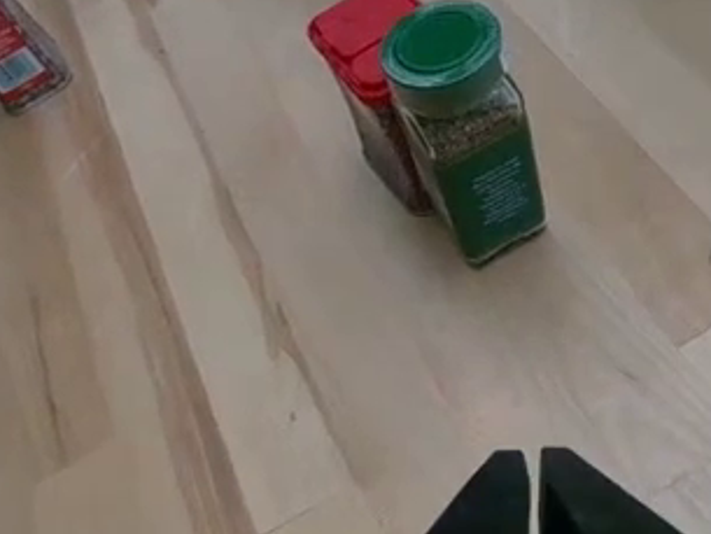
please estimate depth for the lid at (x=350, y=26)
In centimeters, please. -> ~32.1 centimeters.
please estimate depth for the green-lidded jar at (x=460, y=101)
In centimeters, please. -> ~26.5 centimeters.
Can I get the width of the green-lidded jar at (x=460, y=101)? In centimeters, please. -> ~4.5 centimeters.
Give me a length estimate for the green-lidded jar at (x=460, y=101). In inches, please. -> ~4.2 inches.
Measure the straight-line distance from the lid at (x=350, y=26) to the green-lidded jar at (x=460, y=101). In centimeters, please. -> ~8.9 centimeters.
